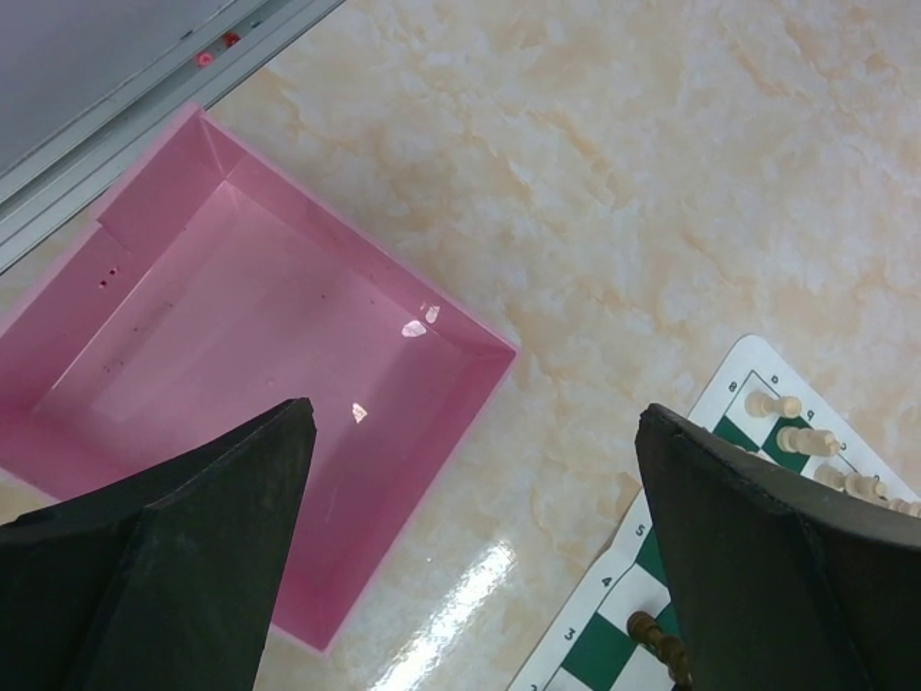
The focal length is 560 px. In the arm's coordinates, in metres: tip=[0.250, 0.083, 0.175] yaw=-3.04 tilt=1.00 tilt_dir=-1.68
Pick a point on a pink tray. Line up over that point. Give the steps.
Pink tray: at (216, 295)
Where the gripper would land: (382, 410)
Gap right in the picture ≈ -0.084 m
Gap up in the picture ≈ 0.057 m
Picture right, in the arm's axes = (cos(yaw), sin(yaw)) = (cos(-3.04), sin(-3.04)) = (-0.995, -0.101)
Picture up, in the arm's axes = (-sin(yaw), cos(yaw)) = (0.101, -0.995)
Move = gap right × picture right + gap up × picture up = -0.084 × (-0.995, -0.101) + 0.057 × (0.101, -0.995) = (0.089, -0.048) m
Goal = tip + move = (0.250, 0.083) + (0.089, -0.048) = (0.339, 0.035) m
Length of the move = √(0.089² + (-0.048)²) = 0.101 m
Lined up already (within 0.02 m)? 0.101 ≥ 0.02, so no
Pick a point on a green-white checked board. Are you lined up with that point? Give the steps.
Green-white checked board: at (586, 651)
Where the gripper would land: (382, 410)
Gap right in the picture ≈ 0.122 m
Gap up in the picture ≈ -0.140 m
Picture right, in the arm's axes = (cos(yaw), sin(yaw)) = (cos(-3.04), sin(-3.04)) = (-0.995, -0.101)
Picture up, in the arm's axes = (-sin(yaw), cos(yaw)) = (0.101, -0.995)
Move = gap right × picture right + gap up × picture up = 0.122 × (-0.995, -0.101) + (-0.140) × (0.101, -0.995) = (-0.136, 0.127) m
Goal = tip + move = (0.250, 0.083) + (-0.136, 0.127) = (0.114, 0.210) m
Length of the move = √((-0.136)² + 0.127²) = 0.186 m
Lined up (within 0.02 m)? 0.186 ≥ 0.02, so no
